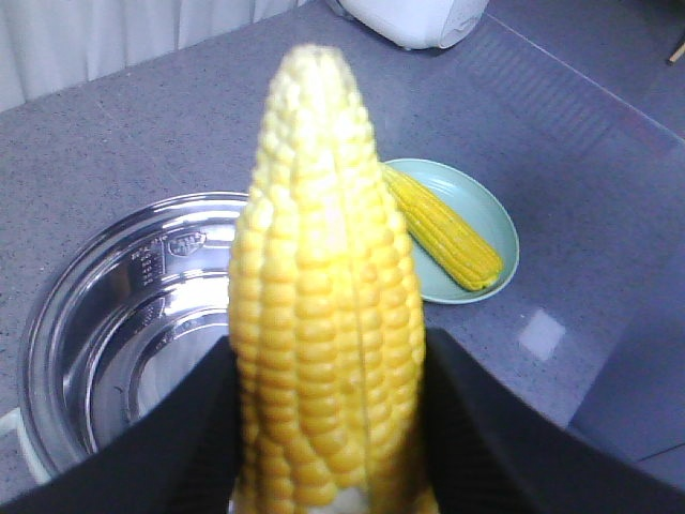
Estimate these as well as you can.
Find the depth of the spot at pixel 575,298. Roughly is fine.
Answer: 0.61 m or so.
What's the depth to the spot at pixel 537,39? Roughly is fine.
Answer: Looks like 0.95 m.
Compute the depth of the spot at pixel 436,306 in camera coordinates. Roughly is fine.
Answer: About 0.55 m from the camera.
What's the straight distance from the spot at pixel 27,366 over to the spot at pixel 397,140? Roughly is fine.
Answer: ~0.52 m
